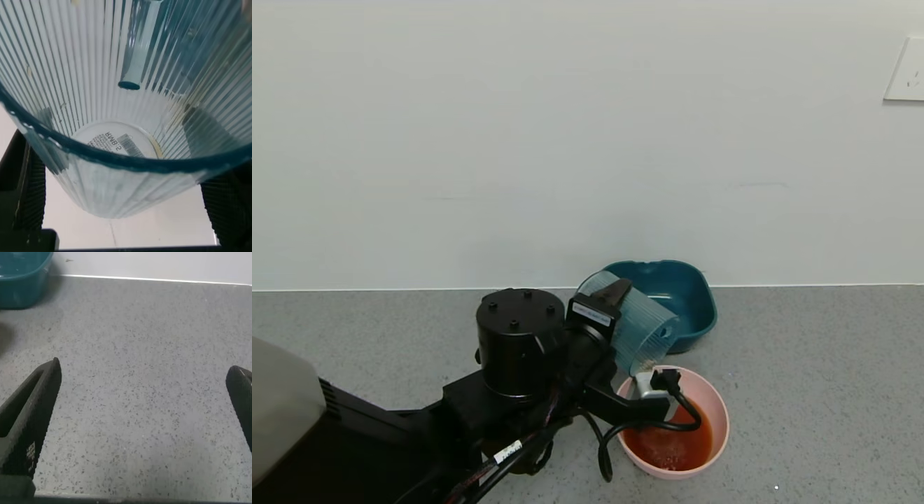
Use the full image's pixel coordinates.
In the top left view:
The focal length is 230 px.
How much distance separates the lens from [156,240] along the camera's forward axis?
1.620ft

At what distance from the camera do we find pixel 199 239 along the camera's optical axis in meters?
0.517

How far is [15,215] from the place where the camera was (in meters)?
0.065

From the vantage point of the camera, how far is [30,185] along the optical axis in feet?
0.255

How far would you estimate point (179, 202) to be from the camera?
1.595ft

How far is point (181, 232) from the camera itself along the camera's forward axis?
0.503 m

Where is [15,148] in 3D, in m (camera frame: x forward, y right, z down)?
(0.086, -0.044, 0.009)

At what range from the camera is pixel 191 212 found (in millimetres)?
497

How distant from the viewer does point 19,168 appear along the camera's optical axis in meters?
0.081

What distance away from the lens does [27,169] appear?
0.079 meters

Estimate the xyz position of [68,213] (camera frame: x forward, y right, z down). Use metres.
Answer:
(0.447, -0.117, 0.178)
